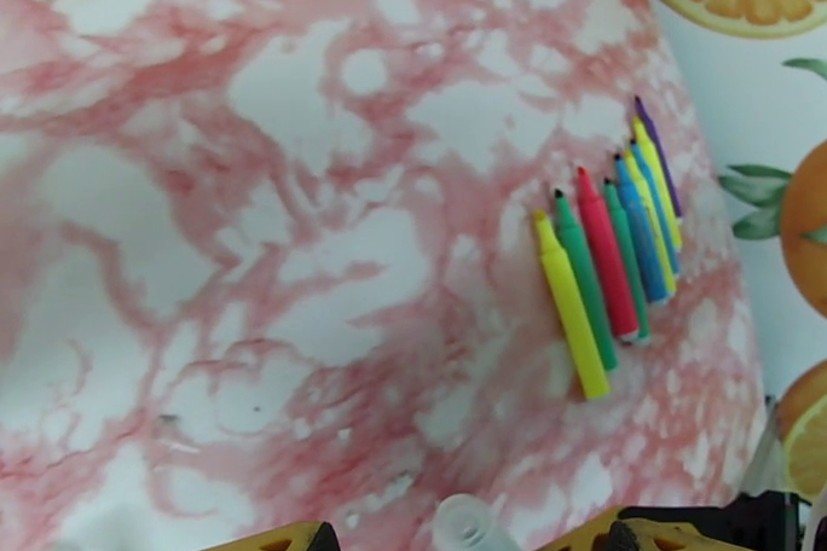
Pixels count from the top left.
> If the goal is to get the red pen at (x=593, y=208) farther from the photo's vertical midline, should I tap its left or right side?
left
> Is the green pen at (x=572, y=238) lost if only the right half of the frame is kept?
no
